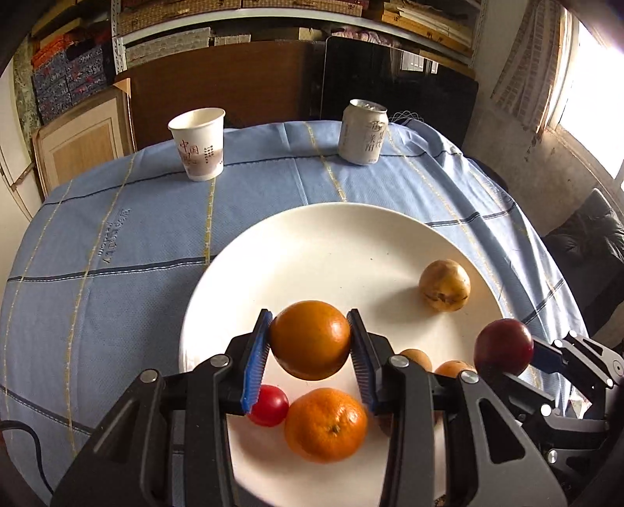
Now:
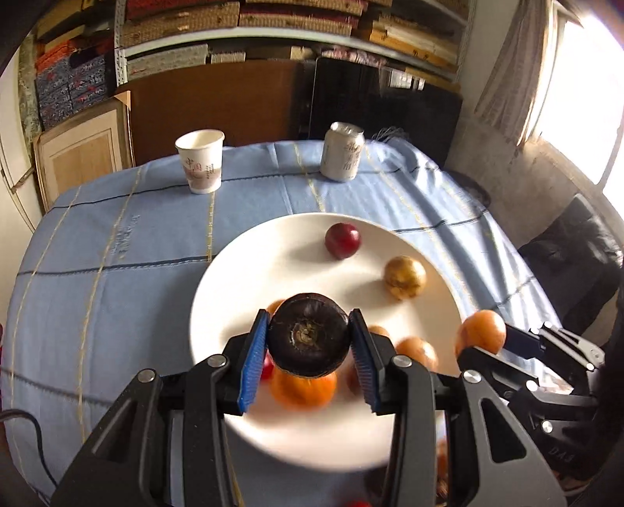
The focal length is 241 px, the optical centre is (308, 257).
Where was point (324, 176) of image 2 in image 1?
[343, 158]
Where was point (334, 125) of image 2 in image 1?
[354, 101]
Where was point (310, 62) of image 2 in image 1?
[320, 43]
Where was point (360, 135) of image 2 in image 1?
[383, 113]
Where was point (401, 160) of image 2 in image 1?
[425, 144]
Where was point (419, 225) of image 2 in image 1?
[452, 217]
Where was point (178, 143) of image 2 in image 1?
[171, 124]
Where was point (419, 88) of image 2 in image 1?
[433, 72]
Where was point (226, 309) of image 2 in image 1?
[226, 330]
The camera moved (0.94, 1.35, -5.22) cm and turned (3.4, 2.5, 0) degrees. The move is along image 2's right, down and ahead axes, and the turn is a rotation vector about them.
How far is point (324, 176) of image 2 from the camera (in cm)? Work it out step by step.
In image 1: (343, 158)
Lens distortion: small
Without the rotation = (343, 158) rotated by (-3.4, -2.5, 0) degrees = (332, 175)
Disparity in x = 332 - 324 = 8 px, too small to triangulate
Estimated depth ≈ 40.4 cm
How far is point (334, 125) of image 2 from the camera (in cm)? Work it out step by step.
In image 1: (354, 101)
Lens distortion: too large to triangulate
Estimated depth ≈ 35.3 cm
